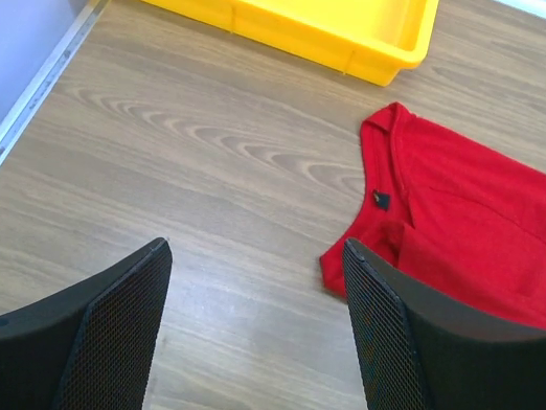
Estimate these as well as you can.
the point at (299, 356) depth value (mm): 329
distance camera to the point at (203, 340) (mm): 324
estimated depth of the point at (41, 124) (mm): 368
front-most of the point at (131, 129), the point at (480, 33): point at (131, 129)
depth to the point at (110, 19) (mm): 418
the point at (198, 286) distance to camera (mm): 338
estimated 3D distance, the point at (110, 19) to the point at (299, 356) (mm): 377
